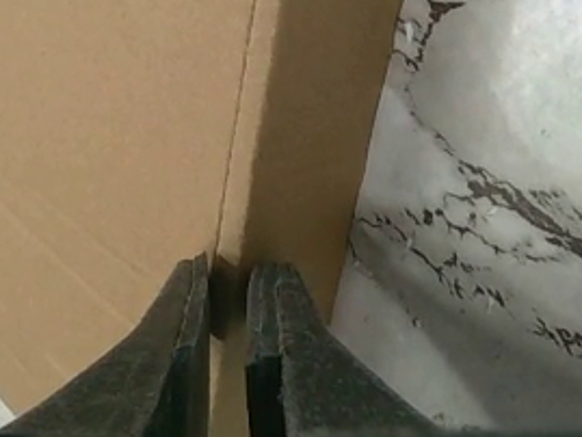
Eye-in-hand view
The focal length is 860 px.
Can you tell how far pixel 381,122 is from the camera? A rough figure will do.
15 centimetres
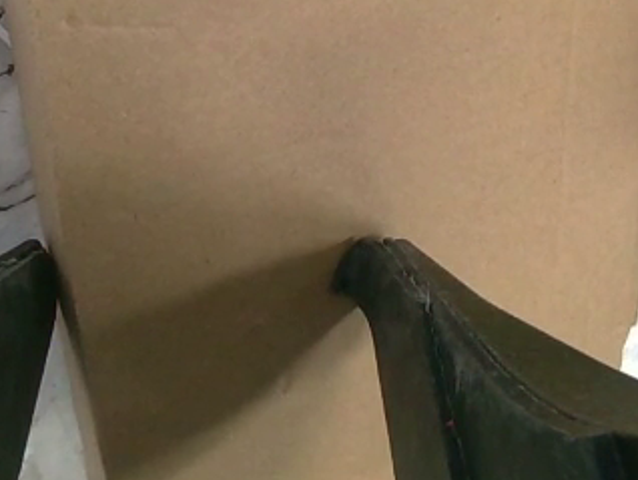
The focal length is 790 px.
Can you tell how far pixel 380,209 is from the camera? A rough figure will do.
15 centimetres
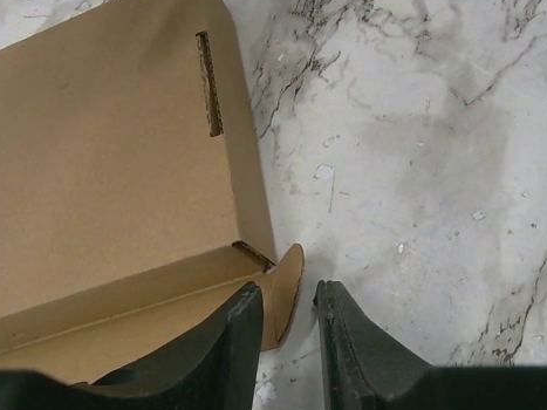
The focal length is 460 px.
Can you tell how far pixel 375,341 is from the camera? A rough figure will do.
9 centimetres
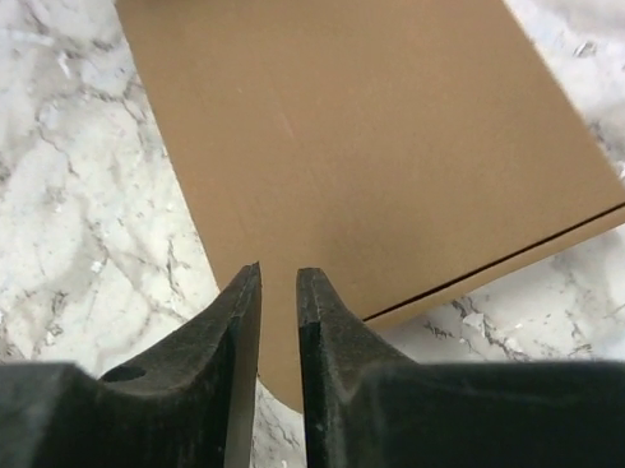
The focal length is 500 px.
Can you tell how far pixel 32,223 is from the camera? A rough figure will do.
28 centimetres
